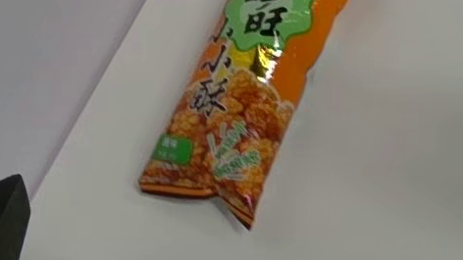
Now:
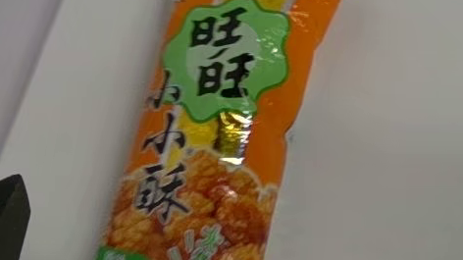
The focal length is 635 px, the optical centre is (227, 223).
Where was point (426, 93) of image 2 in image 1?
[416, 53]
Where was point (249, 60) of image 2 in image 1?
[284, 11]
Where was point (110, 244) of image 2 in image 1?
[168, 133]
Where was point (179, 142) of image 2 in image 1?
[226, 64]
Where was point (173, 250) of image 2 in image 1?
[210, 135]
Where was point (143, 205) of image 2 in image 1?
[195, 106]
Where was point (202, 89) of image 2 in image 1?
[247, 29]
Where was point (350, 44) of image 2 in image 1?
[366, 15]
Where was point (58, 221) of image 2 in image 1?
[136, 126]
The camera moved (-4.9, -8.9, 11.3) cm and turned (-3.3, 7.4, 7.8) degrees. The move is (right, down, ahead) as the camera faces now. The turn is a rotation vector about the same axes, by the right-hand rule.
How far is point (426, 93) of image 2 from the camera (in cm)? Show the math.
In image 1: (416, 53)
Lens distortion: small
Without the rotation = (416, 53) rotated by (3.3, -7.4, -7.8) degrees = (306, 0)
Parallax in x = 306 − 426 = -120 px
Pixels from centre = 306 − 227 = 79 px
Depth = (focal length × move right − pixels from centre × move ahead) / parallax = (635 × (-4.9) − 79 × 11.3) / (-120) = (-3111.5 − 892.7) / (-120) = -4004.2 / (-120) = 33.4 cm
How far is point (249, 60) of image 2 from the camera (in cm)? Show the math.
In image 1: (284, 11)
Lens distortion: small
Without the rotation = (284, 11) rotated by (3.3, -7.4, -7.8) degrees = (170, -31)
Parallax in y = -31 − 60 = -91 px
Pixels from centre = -31 − 223 = -254 px
Depth = (focal length × move down − pixels from centre × move ahead) / parallax = (635 × (-8.9) − (-254) × 11.3) / (-91) = (-5651.5 − (-2870.2)) / (-91) = -2781.3 / (-91) = 30.6 cm
